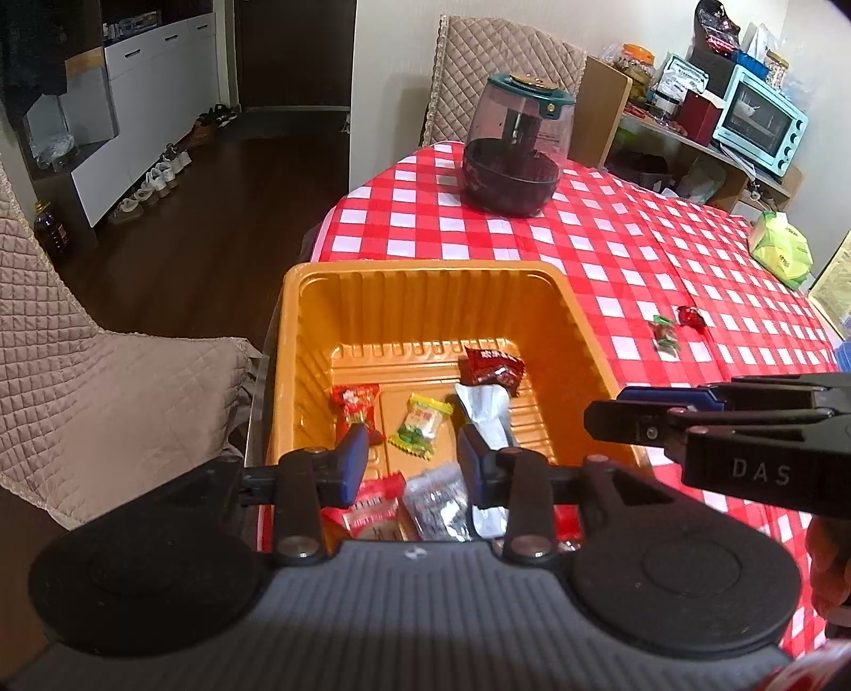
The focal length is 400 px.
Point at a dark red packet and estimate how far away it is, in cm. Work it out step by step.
Pixel: (492, 367)
Endpoints: (464, 363), (523, 377)
Apparent size = √((523 − 464)² + (377 − 363)²) = 61 px
Actual size ≈ 4.9 cm
Depth = focal length × actual size / apparent size = 400 × 4.9 / 61 = 32.1 cm
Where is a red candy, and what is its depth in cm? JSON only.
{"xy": [692, 317], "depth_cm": 38.1}
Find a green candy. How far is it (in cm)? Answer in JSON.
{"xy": [666, 338], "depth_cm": 35.2}
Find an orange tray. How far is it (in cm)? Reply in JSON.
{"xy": [426, 298], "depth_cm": 30.5}
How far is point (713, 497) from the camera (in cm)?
25.3
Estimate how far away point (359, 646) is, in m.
0.04
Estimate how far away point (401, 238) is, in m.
0.42
